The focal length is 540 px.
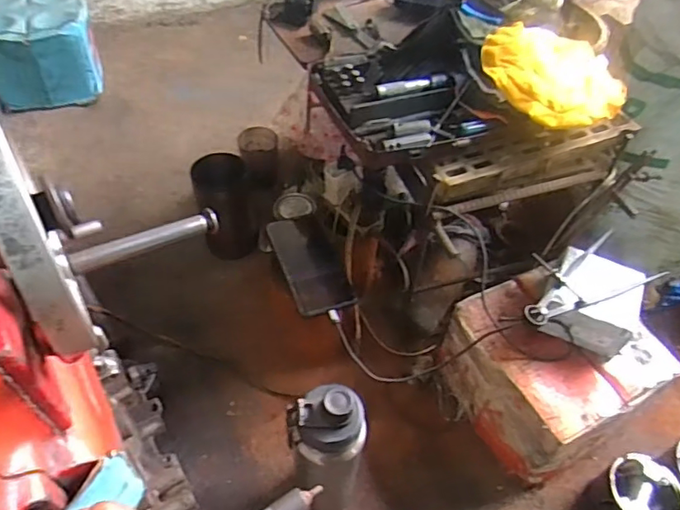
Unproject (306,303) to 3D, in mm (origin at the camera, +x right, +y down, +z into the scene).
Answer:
(-42, 61, 685)

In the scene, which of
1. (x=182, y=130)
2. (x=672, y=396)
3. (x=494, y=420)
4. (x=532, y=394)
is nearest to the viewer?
(x=532, y=394)

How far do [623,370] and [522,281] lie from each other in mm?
172

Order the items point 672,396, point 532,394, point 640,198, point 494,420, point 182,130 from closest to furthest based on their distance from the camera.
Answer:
point 532,394, point 494,420, point 672,396, point 640,198, point 182,130

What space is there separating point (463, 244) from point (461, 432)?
285 mm

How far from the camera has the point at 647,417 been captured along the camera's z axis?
2.696ft

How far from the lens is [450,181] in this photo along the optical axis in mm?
633

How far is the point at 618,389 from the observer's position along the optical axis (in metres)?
0.668

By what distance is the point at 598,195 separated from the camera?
72.7 centimetres

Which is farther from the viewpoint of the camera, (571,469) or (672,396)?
(672,396)

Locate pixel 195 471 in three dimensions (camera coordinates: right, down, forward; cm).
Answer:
(-19.7, 29.5, 74.2)

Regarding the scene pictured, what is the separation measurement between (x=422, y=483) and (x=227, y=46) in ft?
3.697

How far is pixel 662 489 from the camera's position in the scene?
2.245ft

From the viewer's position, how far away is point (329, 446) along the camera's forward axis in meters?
0.541

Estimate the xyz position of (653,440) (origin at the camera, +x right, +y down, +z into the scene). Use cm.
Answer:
(47.1, 27.8, 80.6)

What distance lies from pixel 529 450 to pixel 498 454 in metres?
0.089

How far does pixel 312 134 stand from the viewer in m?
1.047

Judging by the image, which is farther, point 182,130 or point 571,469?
point 182,130

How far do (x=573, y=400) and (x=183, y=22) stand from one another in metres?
1.381

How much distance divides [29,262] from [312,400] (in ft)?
1.190

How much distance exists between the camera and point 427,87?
67.1cm

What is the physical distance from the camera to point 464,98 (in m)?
0.678

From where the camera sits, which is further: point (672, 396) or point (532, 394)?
point (672, 396)
